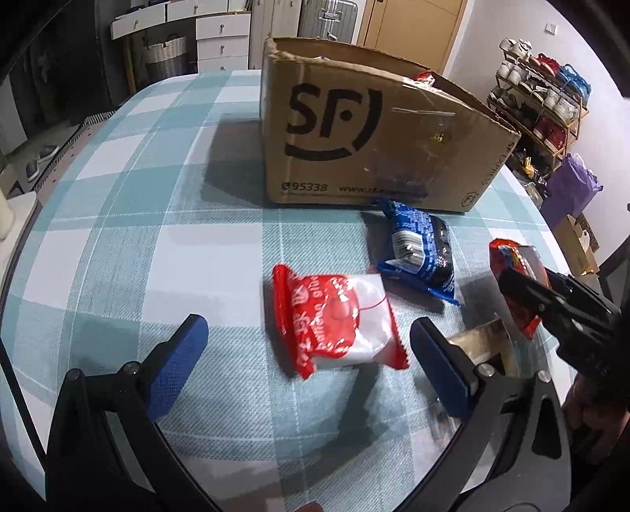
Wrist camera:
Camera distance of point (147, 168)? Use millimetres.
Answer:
191
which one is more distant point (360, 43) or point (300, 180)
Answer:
point (360, 43)
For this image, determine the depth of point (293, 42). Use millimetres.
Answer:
182
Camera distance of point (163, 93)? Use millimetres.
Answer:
307
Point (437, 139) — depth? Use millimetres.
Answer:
134
